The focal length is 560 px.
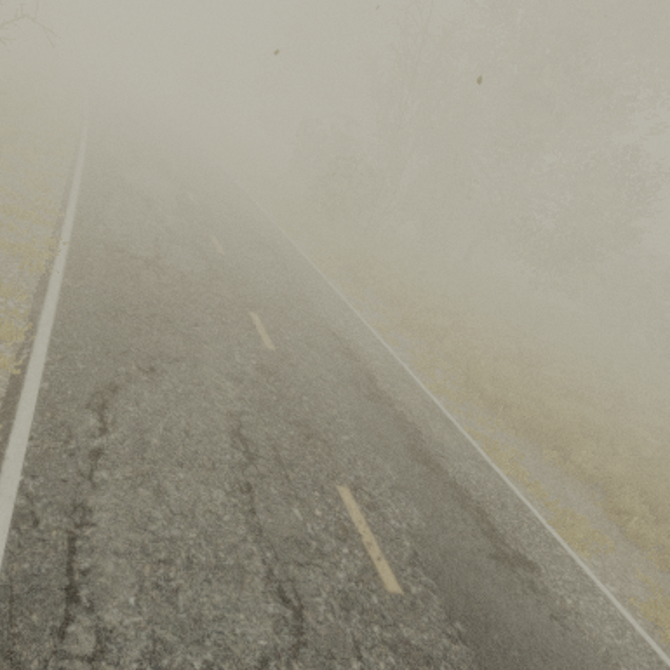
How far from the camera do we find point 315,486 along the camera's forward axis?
21.2 ft

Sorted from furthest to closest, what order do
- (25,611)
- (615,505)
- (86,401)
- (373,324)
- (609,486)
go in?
(373,324) → (609,486) → (615,505) → (86,401) → (25,611)

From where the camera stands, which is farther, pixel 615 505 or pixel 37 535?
pixel 615 505

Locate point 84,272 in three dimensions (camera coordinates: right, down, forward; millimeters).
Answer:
(-4397, -1096, 9221)

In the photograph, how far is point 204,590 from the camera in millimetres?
4413

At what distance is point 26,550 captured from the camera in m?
4.00

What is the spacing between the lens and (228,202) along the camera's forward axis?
2041 cm

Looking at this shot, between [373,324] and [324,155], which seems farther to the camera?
[324,155]

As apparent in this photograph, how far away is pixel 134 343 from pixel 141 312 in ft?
3.84

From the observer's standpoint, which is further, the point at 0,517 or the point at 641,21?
the point at 641,21

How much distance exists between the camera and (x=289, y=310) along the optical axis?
12.0 m

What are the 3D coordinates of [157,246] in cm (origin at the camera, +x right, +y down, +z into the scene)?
(-401, -198, 1207)

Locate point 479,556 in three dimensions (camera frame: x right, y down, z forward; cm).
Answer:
(164, 261, 678)

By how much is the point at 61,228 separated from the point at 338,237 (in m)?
14.7

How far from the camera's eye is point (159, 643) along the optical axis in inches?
151

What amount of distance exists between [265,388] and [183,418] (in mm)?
1801

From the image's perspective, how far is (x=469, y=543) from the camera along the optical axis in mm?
6903

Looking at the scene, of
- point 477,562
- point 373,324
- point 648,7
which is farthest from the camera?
point 648,7

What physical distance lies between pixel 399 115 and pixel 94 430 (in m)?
21.9

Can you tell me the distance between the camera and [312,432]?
24.8 ft

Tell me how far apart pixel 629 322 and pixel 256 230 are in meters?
22.7

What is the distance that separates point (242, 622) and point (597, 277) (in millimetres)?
26507

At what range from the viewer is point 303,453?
698 cm
